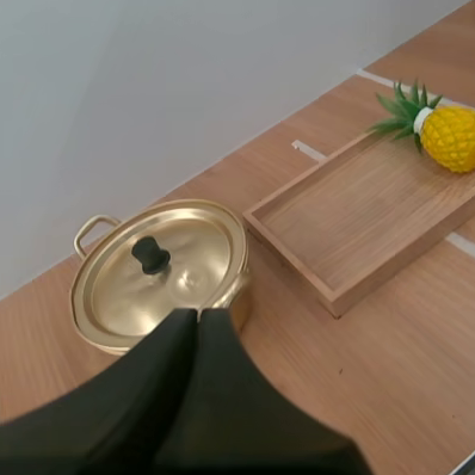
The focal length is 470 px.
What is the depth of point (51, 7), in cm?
44.6
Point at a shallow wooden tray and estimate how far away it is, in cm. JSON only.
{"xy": [374, 217], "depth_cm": 46.3}
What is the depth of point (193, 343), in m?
0.104
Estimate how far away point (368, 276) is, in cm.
39.9
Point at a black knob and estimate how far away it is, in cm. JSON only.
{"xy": [149, 253], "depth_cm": 39.4}
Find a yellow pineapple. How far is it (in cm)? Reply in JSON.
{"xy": [456, 136], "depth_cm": 43.4}
